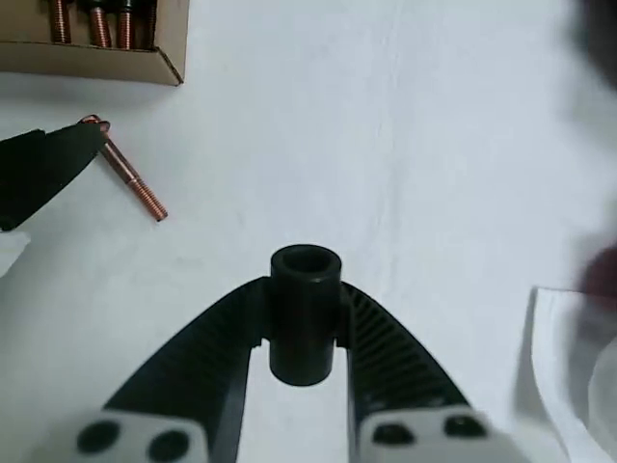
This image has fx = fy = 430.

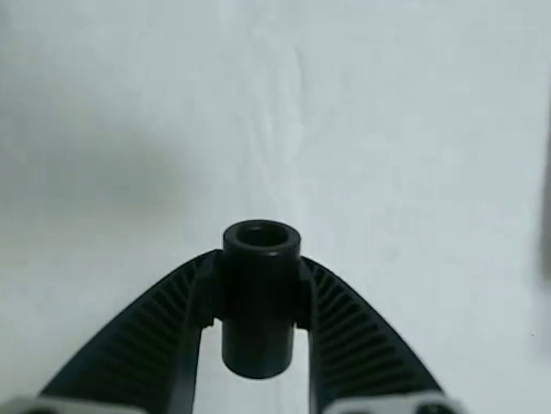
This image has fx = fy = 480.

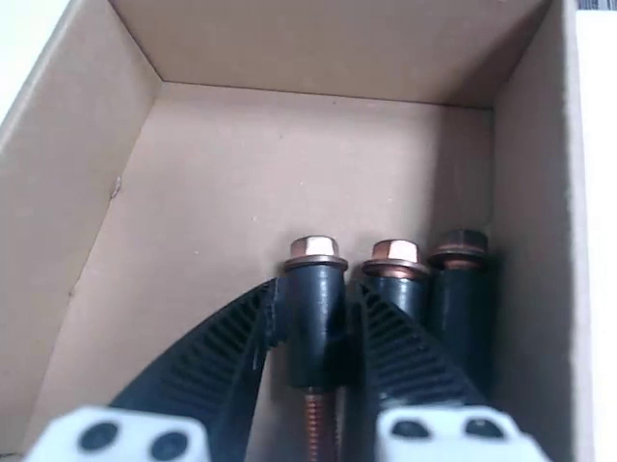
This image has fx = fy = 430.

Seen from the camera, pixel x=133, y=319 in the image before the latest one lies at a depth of 0.10m.
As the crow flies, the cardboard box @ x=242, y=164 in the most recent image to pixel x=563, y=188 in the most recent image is 0.11m.
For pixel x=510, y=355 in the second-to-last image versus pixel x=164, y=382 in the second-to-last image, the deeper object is pixel x=510, y=355 in the second-to-last image.
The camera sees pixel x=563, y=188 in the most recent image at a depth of 0.10m.
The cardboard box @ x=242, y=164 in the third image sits 0.16m from the camera.
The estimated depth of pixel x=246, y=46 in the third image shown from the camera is 0.16m.
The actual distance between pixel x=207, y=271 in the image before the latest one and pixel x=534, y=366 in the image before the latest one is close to 0.15m.
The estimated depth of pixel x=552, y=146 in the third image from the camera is 0.11m.
